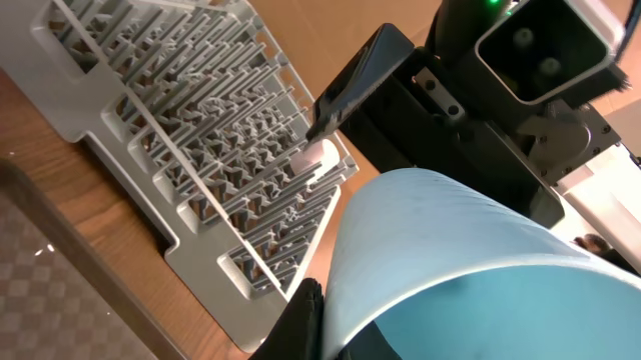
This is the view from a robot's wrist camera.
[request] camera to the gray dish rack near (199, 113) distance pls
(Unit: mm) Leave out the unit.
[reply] 512
